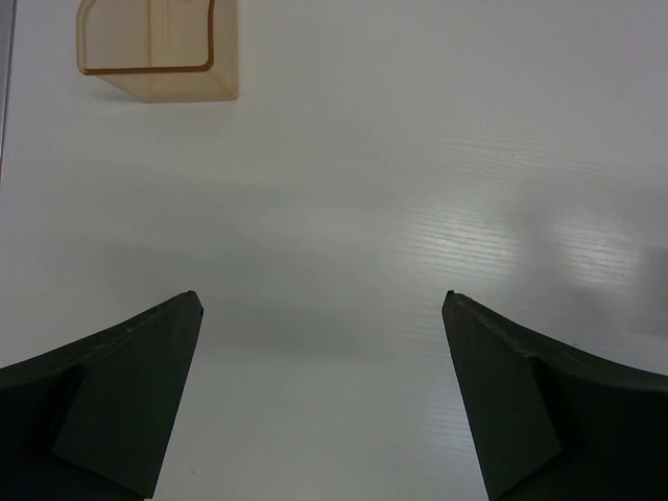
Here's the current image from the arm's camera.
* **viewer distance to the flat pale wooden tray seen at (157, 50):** 293 mm
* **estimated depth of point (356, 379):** 296 mm
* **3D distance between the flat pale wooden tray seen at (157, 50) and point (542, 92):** 275 mm
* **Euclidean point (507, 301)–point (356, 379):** 122 mm
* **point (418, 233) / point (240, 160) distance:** 138 mm
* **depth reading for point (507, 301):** 289 mm
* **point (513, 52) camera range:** 282 mm
